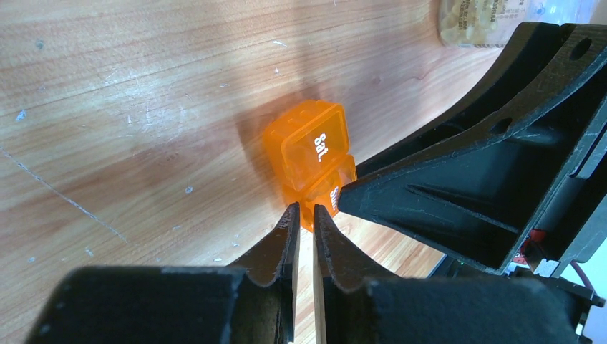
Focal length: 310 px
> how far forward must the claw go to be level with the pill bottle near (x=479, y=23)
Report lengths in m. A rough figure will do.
0.14m
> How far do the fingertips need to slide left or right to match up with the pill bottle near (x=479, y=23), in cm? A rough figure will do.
12cm right
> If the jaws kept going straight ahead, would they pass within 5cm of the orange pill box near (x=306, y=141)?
Yes
